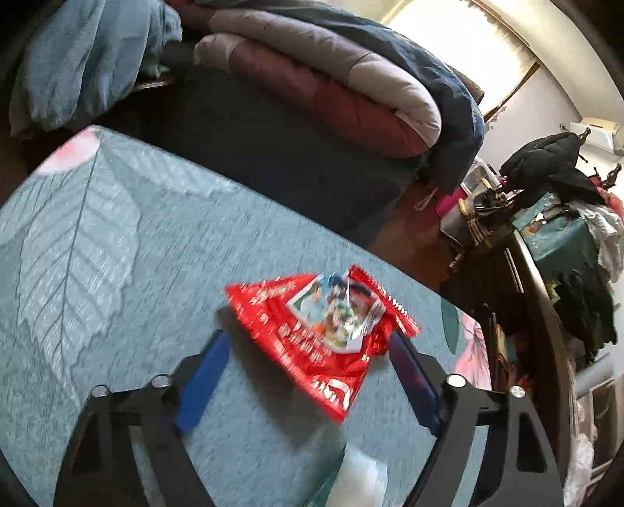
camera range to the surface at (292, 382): 12.5 cm
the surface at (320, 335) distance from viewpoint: 12.5 cm
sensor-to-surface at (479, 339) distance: 27.4 cm
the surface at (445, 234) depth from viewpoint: 181.3 cm
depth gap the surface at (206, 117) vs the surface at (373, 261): 19.9 cm
